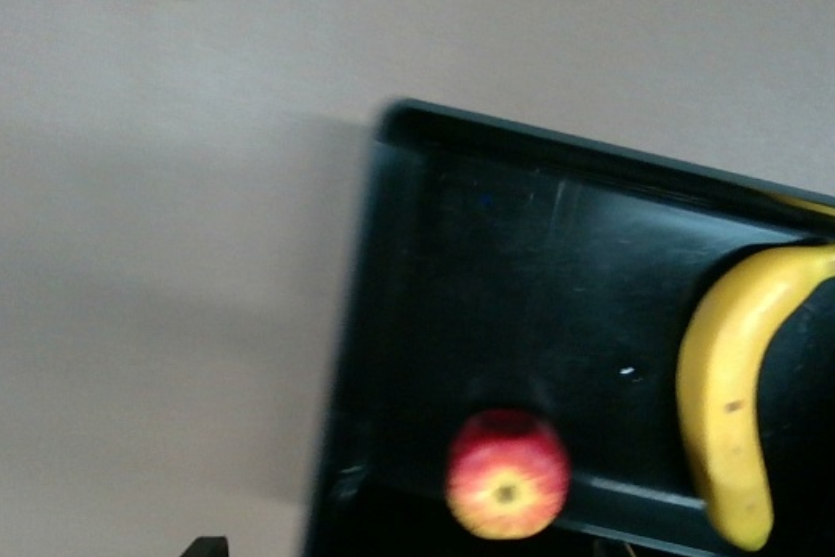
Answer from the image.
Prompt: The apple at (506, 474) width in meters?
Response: I'd put it at 0.068 metres.

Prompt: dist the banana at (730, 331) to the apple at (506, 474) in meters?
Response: I get 0.143 metres.

